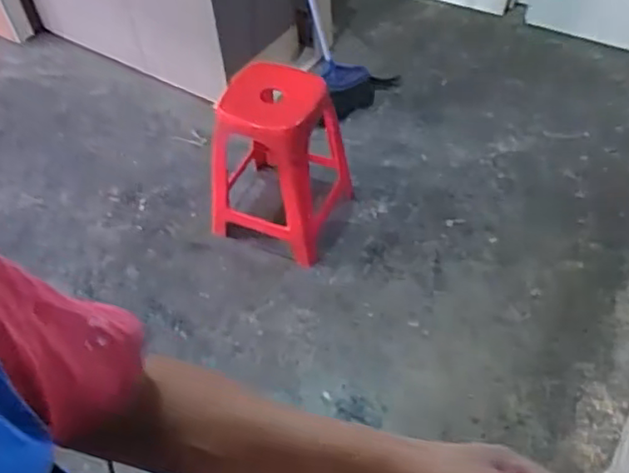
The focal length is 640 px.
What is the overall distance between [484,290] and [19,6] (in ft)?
6.342

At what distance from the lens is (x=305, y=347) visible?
1680mm

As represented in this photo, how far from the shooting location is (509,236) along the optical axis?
1.853m

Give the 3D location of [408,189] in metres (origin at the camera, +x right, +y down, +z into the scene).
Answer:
(0.292, -0.146, 1.999)

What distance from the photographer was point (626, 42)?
238.6 centimetres

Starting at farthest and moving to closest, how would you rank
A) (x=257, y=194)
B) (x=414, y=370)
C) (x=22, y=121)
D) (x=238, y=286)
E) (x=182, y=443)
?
1. (x=22, y=121)
2. (x=257, y=194)
3. (x=238, y=286)
4. (x=414, y=370)
5. (x=182, y=443)

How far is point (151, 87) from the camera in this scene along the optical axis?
2.310 meters

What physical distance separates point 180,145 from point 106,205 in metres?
0.337

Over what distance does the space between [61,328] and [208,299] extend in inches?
56.27

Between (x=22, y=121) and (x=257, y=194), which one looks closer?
(x=257, y=194)

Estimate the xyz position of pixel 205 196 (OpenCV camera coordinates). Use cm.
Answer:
(-33.7, -12.2, 197.4)

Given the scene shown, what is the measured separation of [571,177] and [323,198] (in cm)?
75.7

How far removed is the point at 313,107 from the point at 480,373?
792 millimetres

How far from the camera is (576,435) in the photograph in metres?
1.490

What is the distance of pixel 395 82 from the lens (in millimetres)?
2337

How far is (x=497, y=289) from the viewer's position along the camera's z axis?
1.752 meters

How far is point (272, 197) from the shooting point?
6.654 ft

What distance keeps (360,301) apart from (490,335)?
353 millimetres

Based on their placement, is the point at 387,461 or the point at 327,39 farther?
the point at 327,39

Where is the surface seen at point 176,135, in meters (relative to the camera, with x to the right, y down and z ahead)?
(-0.470, -0.345, 2.190)

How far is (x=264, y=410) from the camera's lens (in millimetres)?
489

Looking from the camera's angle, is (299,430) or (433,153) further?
(433,153)

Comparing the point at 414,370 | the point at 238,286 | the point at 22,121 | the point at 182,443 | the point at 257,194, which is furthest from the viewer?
the point at 22,121
